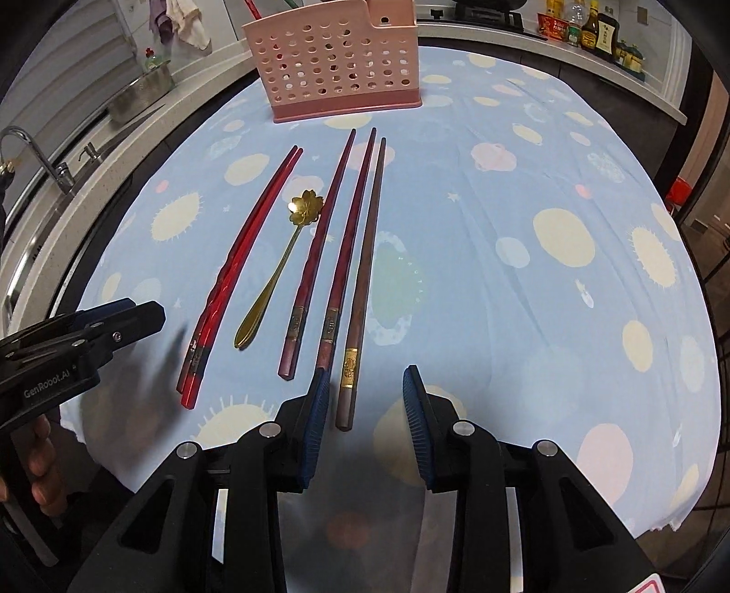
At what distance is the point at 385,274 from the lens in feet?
0.530

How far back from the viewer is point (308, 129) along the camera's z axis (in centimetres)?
26.1

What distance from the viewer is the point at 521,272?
0.150 meters

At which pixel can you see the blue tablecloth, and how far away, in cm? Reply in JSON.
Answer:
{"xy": [525, 283], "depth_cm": 14.7}

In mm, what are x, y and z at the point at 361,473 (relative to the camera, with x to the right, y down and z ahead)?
(-3, 76, 113)

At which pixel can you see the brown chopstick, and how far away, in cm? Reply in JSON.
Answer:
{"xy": [363, 283], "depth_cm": 15.9}

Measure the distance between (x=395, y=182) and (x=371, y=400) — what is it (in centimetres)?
15.6

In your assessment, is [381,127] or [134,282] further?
[381,127]

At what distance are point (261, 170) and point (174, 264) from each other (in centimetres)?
11.9

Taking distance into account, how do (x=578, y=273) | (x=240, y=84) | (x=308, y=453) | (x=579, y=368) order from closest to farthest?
1. (x=308, y=453)
2. (x=579, y=368)
3. (x=578, y=273)
4. (x=240, y=84)

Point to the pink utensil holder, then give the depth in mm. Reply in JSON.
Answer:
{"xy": [338, 64], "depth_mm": 218}

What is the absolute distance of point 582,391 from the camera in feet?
0.372

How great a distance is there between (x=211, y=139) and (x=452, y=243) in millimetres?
354

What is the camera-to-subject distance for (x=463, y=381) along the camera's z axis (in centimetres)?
12.8

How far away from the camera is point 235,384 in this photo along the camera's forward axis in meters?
0.141

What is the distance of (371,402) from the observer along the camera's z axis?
12.9 centimetres

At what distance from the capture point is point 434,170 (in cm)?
20.1

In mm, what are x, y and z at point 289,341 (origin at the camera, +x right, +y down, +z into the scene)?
(-41, 18, 144)

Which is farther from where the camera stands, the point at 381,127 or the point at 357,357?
the point at 381,127

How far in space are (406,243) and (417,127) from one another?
0.156 meters
